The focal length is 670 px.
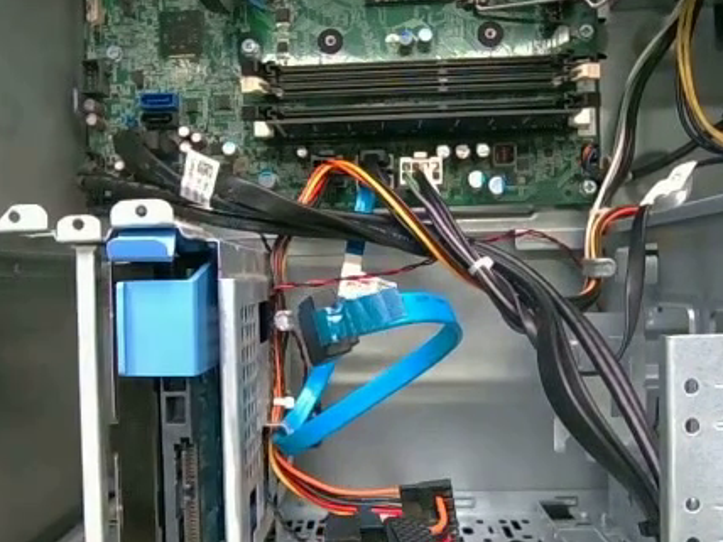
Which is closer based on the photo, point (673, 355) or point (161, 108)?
point (673, 355)

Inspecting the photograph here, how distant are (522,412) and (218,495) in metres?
0.184

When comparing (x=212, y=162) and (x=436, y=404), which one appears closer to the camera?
(x=212, y=162)

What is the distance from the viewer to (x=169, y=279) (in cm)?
18.3

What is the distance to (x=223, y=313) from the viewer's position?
0.190 metres

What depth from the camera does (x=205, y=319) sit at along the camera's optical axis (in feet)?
0.613

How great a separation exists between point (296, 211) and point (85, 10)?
16.8 centimetres

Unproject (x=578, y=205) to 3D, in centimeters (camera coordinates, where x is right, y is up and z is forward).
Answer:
(10.3, 3.1, 32.4)

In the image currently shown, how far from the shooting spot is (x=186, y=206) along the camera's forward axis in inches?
10.36

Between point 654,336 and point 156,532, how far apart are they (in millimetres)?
188

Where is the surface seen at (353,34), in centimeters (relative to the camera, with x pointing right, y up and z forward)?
(-0.4, 11.2, 32.0)

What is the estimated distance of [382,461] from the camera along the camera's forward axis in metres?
0.335

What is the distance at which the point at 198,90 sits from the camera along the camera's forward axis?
32.1cm

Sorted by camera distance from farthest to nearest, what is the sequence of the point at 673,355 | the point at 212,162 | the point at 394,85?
the point at 394,85 > the point at 212,162 > the point at 673,355

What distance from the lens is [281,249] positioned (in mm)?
267

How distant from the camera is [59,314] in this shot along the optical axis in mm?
295

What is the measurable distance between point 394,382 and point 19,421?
149 mm

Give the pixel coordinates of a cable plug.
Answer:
[424, 505]
